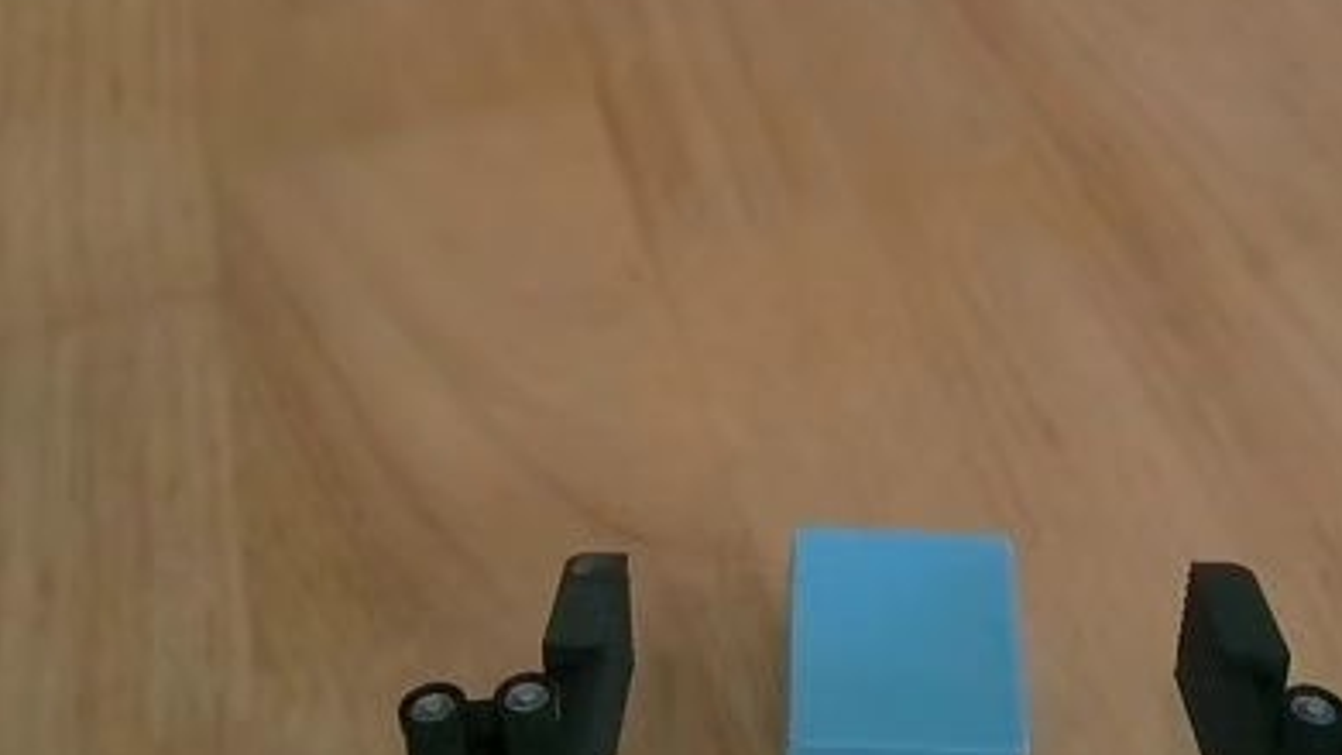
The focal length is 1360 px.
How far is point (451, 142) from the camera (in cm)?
26.7
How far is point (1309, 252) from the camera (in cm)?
26.4
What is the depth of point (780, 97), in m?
0.282
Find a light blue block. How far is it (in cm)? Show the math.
Pixel: (907, 674)
Endpoints: (790, 672), (1023, 684)
Size in pixels = √((1023 − 790)² + (684 − 672)²) = 233 px
True size ≈ 3.0 cm
Distance from the camera = focal length × true size ÷ size in pixels = 1360 × 3.0 ÷ 233 = 17.5 cm
